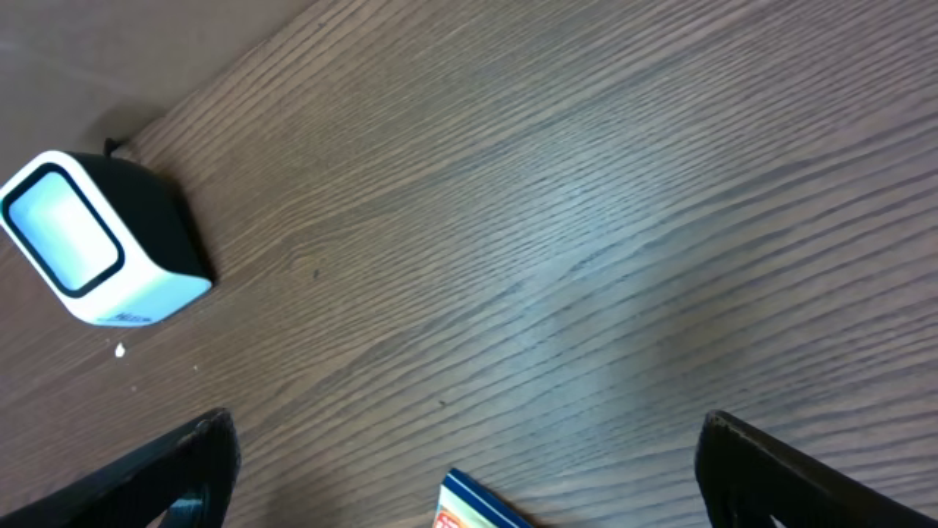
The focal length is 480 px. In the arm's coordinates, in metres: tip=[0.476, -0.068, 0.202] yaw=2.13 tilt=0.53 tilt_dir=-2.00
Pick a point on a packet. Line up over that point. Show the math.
Packet: pixel (460, 506)
Spot straight below the gripper: (570, 322)
Gap right in the picture ≈ -0.069 m
Gap up in the picture ≈ -0.124 m
Picture right, in the arm's axes = (cos(yaw), sin(yaw)) = (cos(2.13), sin(2.13)) = (-0.531, 0.848)
Picture up, in the arm's axes = (-sin(yaw), cos(yaw)) = (-0.848, -0.531)
Move = gap right × picture right + gap up × picture up = -0.069 × (-0.531, 0.848) + (-0.124) × (-0.848, -0.531) = (0.142, 0.007) m
Goal = tip + move = (0.476, -0.068) + (0.142, 0.007) = (0.618, -0.061) m
Length of the move = √(0.142² + 0.007²) = 0.142 m
Lined up before the move (within 0.02 m)? 0.142 ≥ 0.02, so no
